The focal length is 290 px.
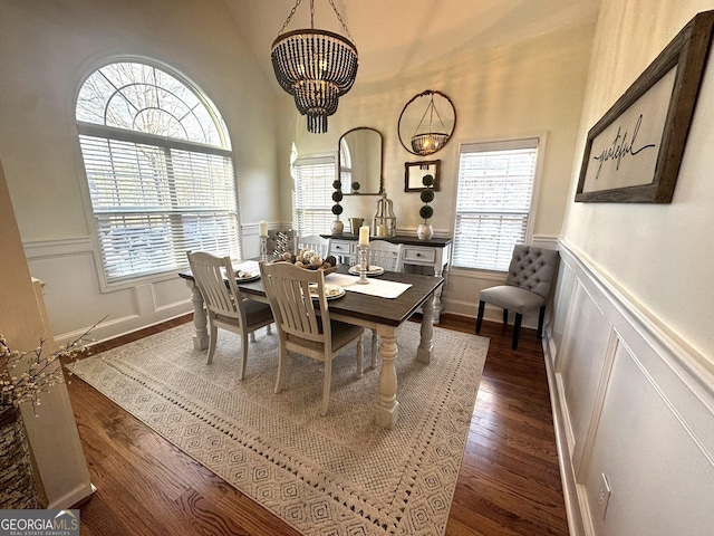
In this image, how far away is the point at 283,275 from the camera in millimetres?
1640

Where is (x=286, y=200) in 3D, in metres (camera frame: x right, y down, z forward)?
(-1.12, -1.07, 4.53)

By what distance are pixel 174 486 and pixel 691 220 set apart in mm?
2258

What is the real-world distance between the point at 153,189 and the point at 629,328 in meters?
3.89

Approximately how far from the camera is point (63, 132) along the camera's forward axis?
2402 millimetres

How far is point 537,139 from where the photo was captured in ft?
9.36

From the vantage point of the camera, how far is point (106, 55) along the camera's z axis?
2607 millimetres

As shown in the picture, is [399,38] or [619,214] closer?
[619,214]

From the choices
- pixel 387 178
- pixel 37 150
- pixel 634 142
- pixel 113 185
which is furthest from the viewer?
pixel 387 178

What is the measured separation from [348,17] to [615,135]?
9.40 feet

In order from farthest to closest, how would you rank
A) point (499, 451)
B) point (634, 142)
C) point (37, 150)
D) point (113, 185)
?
point (113, 185), point (37, 150), point (499, 451), point (634, 142)

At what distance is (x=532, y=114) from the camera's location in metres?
2.84

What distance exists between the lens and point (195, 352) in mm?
2576

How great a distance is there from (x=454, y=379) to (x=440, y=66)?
3201 mm

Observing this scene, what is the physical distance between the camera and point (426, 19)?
2.82 metres

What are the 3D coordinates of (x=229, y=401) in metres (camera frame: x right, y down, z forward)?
(-0.87, 0.91, 1.96)

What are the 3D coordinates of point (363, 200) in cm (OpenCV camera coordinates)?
(8, -92, 388)

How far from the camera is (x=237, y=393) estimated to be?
2.03 metres

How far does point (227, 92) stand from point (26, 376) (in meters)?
3.78

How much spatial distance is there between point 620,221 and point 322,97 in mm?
1783

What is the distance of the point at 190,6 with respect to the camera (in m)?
3.14

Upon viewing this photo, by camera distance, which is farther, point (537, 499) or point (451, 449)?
point (451, 449)
